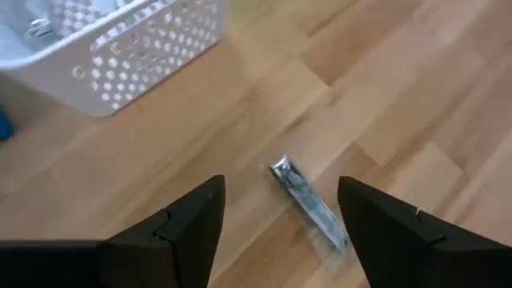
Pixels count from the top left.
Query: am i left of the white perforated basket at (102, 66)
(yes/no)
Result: no
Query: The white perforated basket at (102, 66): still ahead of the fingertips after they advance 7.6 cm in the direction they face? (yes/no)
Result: no
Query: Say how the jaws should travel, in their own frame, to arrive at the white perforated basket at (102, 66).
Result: 9.5 cm left; 4.8 cm up; 4.9 cm forward
